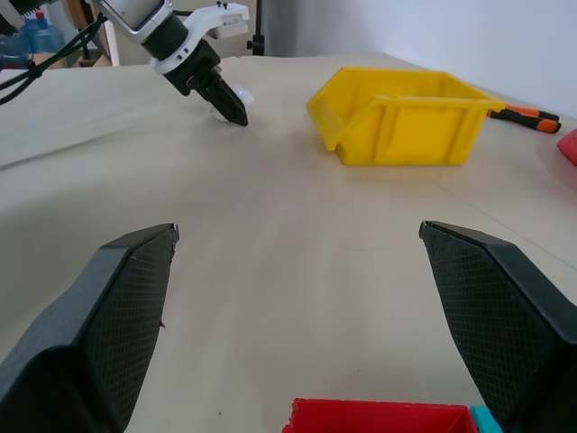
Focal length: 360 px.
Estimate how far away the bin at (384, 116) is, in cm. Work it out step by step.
Physical span ~ 18.9 cm
Edges: (311, 116), (487, 116)
Span in pixels = 487 - 311 = 176 px
Depth = focal length * physical span / span in pixels = 360 * 18.9 / 176 = 38.7 cm
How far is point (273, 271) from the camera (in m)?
0.247
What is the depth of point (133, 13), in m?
0.340
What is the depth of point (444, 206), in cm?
33.5
